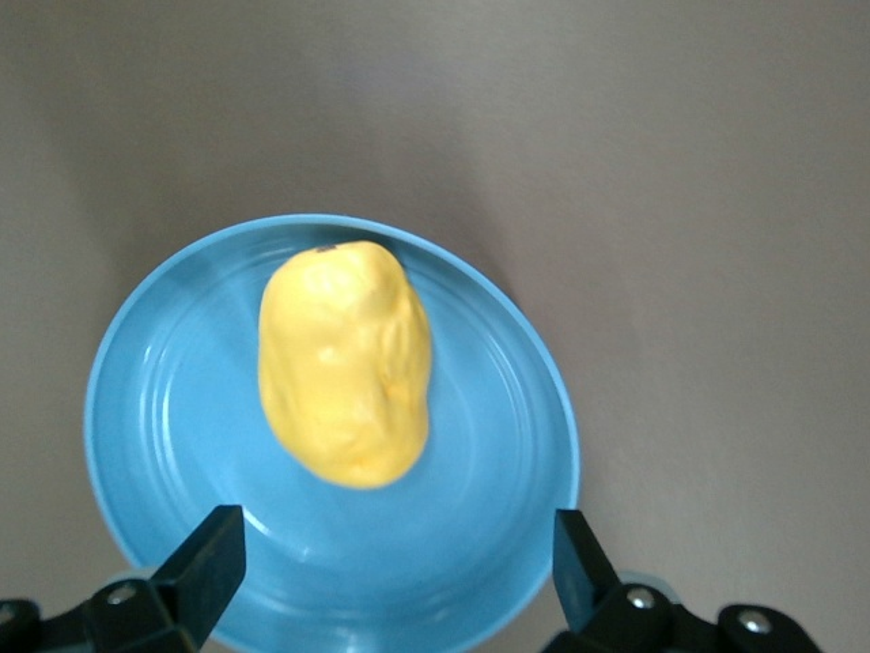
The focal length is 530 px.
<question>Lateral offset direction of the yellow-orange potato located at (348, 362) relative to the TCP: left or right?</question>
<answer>left</answer>
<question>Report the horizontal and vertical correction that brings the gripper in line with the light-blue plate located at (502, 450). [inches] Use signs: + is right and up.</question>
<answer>1.5, 0.1</answer>
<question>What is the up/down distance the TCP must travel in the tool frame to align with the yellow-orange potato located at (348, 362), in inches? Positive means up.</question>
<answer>1.9</answer>
